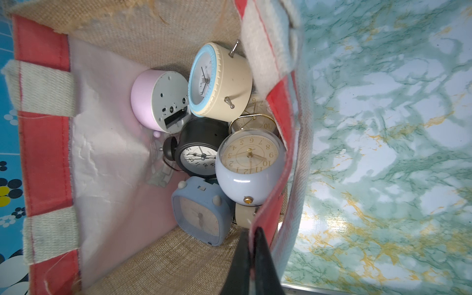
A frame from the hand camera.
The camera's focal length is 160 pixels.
remaining stroke from the gripper tips to the black round clock at (204, 133) (inches): 6
side shift to align with the blue square clock at (202, 206) (inches): left: 2
fingertips to the cream dial at (249, 155) (inches): 4
the black round clock at (204, 133) offset from gripper (L/R) (inches): left: 2
